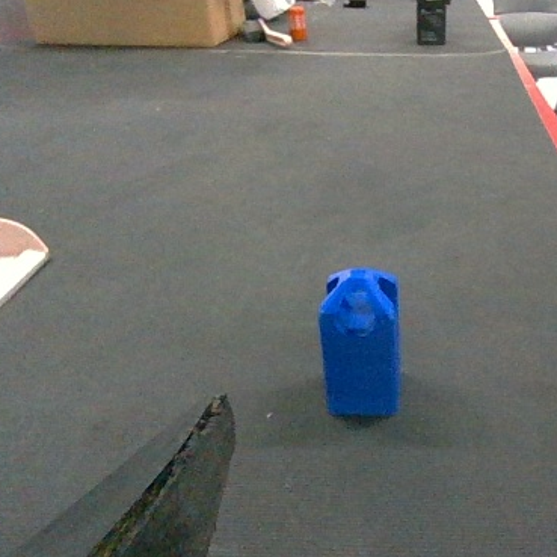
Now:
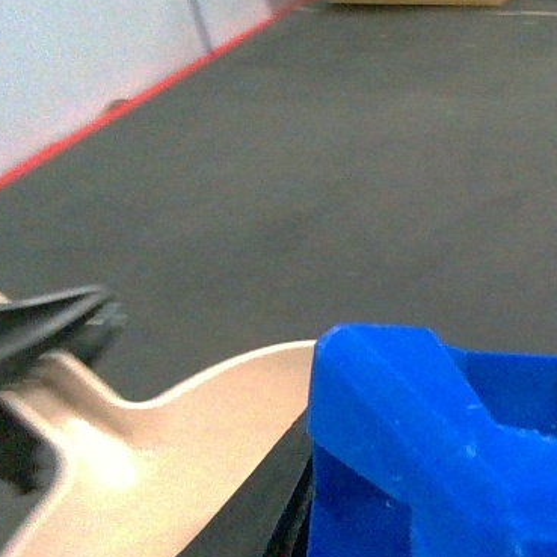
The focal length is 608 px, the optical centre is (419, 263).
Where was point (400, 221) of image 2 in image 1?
[96, 174]
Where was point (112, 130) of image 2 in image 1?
out of view
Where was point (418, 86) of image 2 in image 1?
[126, 94]
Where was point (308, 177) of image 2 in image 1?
out of view
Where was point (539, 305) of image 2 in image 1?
[224, 211]
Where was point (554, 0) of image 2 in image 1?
[264, 44]
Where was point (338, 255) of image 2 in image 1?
[26, 200]
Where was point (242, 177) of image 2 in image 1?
out of view
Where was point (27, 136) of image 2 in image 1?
out of view
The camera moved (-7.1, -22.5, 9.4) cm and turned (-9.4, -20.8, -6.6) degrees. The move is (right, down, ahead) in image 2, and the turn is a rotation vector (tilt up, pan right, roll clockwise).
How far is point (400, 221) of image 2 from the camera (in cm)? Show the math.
Match in image 1: (96, 174)
Lens distortion: small
With the camera's turn undone = (96, 174) rotated by (9.4, 20.8, 6.6) degrees = (352, 61)
Parallax in y = 61 - 221 = -160 px
Pixels from centre = 61 - 263 = -202 px
Depth = (focal length * move down - pixels from centre * move ahead) / parallax = (608 * (-22.5) - (-202) * 9.4) / (-160) = (-13680 - (-1898.8)) / (-160) = -11781.2 / (-160) = 73.6 cm
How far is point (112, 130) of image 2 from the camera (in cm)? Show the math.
Match in image 1: out of view, so can't triangulate
Depth by eye ~ 104.5 cm
